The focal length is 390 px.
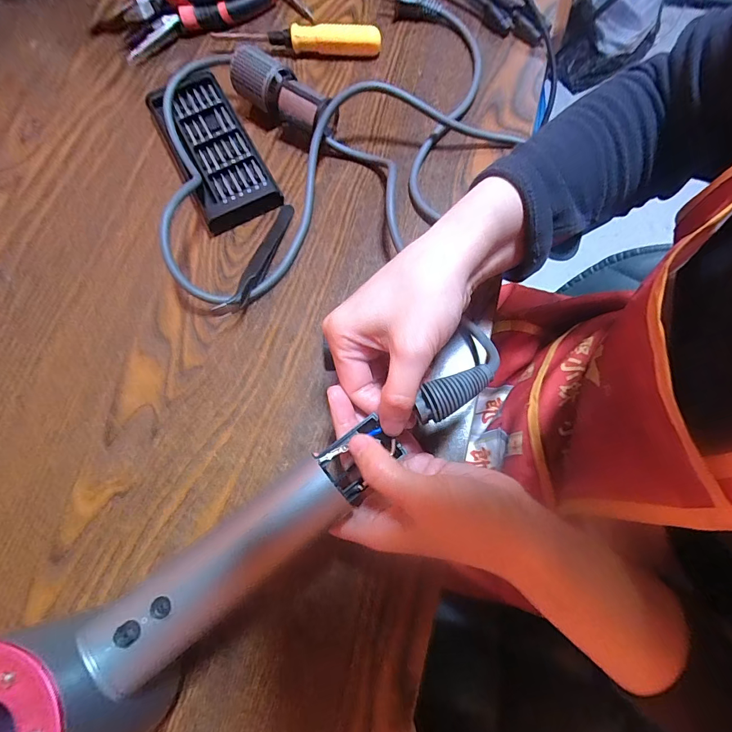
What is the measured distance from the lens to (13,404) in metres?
0.302

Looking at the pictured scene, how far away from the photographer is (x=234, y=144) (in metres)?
0.358

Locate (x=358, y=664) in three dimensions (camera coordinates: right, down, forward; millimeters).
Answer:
(-4, 178, 218)

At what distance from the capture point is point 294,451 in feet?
0.880

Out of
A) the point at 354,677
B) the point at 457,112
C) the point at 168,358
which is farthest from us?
the point at 457,112

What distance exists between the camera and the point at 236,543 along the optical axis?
0.186m

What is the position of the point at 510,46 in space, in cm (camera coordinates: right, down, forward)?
(13.7, -29.6, 38.0)

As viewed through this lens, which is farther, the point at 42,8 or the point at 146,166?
the point at 42,8

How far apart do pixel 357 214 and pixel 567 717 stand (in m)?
0.533

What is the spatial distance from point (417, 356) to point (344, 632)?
0.174 metres

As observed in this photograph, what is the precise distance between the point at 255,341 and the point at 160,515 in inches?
5.29

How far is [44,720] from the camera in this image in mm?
143

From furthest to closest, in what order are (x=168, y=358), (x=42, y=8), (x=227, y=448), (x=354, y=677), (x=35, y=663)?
(x=42, y=8)
(x=168, y=358)
(x=227, y=448)
(x=354, y=677)
(x=35, y=663)

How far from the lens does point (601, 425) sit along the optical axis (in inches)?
9.89

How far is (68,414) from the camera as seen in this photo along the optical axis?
295mm

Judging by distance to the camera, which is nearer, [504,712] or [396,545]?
[396,545]

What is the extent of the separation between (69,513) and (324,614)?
0.183 metres

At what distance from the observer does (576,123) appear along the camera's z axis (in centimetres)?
23.9

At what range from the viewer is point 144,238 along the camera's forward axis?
13.55 inches

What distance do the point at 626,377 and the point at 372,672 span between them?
0.231 m

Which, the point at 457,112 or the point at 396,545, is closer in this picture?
the point at 396,545

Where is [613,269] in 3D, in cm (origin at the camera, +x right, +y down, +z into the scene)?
(34.3, -13.0, 52.3)

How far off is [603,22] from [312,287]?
4.606 ft
